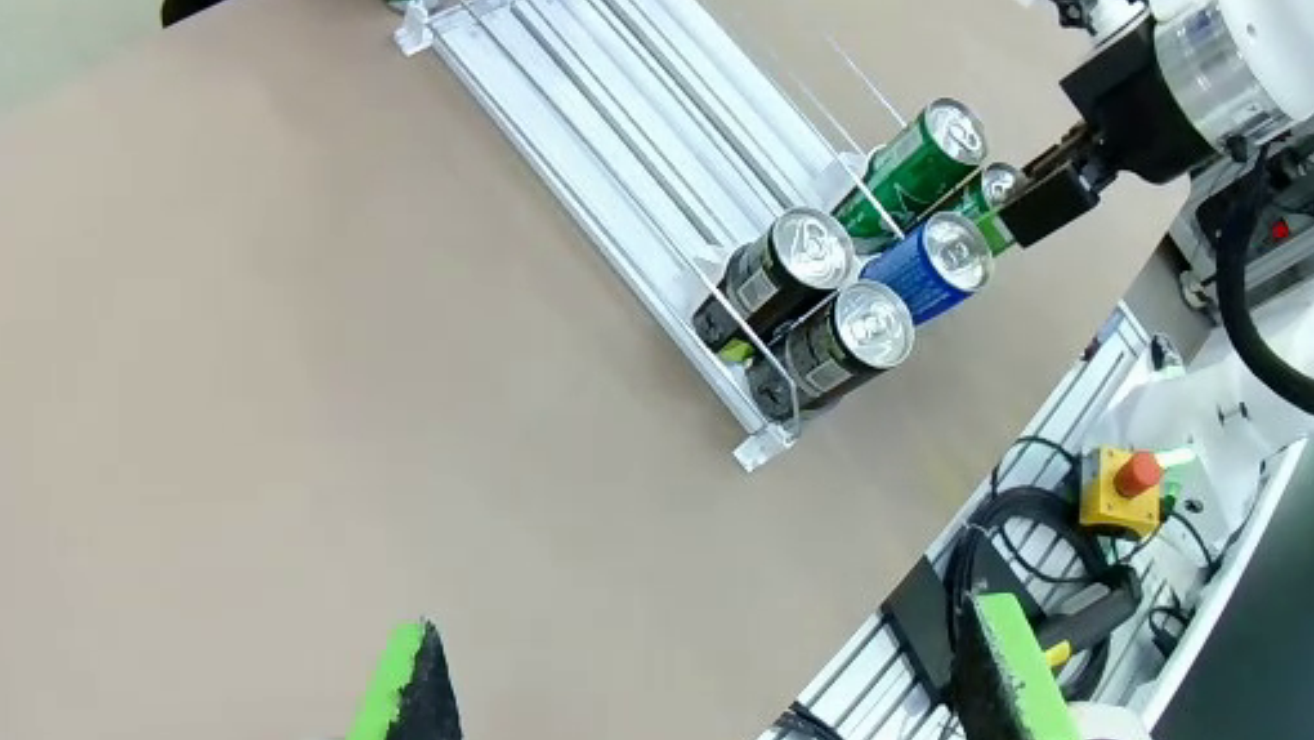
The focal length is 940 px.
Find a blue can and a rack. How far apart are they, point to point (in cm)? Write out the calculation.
Blue can: at (939, 264), depth ≈ 51.6 cm
Rack: at (666, 130), depth ≈ 64.8 cm
Offset across the image ≈ 18.8 cm
Depth offset = 64.8 − 51.6 = 13.2 cm
Total distance = √(offset across the image² + depth offset²) = √(18.8² + 13.2²) = 23.0 cm
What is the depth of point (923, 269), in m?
0.525
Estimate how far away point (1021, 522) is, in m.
0.844
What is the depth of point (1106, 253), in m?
0.798
